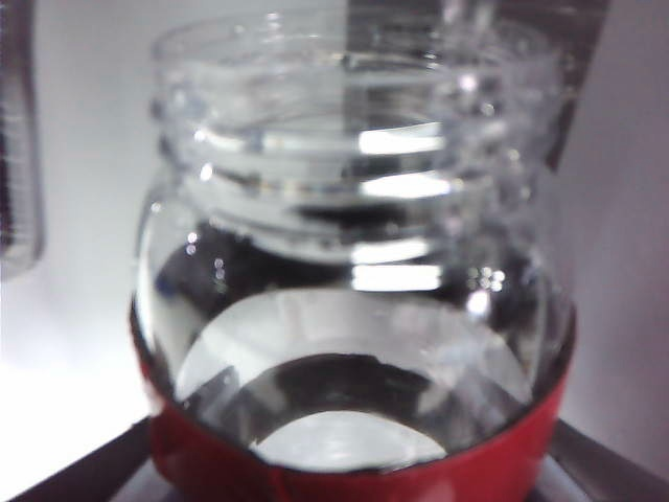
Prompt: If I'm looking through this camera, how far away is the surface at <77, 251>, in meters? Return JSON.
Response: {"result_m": 0.214}

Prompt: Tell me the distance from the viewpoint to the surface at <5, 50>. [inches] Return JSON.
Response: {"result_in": 7.3}

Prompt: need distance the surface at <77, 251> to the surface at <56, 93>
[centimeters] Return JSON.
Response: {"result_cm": 6.9}

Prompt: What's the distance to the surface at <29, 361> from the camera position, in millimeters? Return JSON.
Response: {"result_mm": 193}

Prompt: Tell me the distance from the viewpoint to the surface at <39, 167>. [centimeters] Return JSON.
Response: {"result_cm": 20.9}

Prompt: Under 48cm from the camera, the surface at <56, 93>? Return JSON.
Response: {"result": true}

